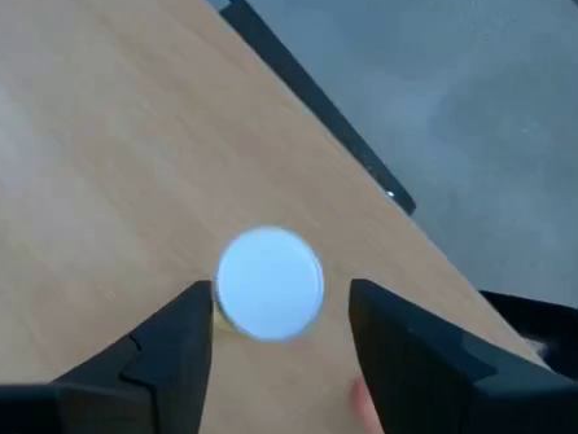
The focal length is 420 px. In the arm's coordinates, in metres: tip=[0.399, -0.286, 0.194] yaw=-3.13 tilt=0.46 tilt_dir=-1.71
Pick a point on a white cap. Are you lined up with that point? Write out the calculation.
White cap: at (275, 315)
Going straight down, the gripper lands at: (288, 296)
Offset right in the picture ≈ -0.005 m
Offset up in the picture ≈ -0.003 m
Picture right, in the arm's axes = (cos(yaw), sin(yaw)) = (cos(-3.13), sin(-3.13)) = (-1.000, -0.012)
Picture up, in the arm's axes = (-sin(yaw), cos(yaw)) = (0.012, -1.000)
Move = offset right · picture right + offset up · picture up = -0.005 · (-1.000, -0.012) + (-0.003) · (0.012, -1.000) = (0.005, 0.003) m
Goal = tip + move = (0.399, -0.286) + (0.005, 0.003) = (0.404, -0.283) m
Length of the move = √(0.005² + 0.003²) = 0.006 m
Lined up (within 0.02 m)? 0.006 < 0.02, so yes
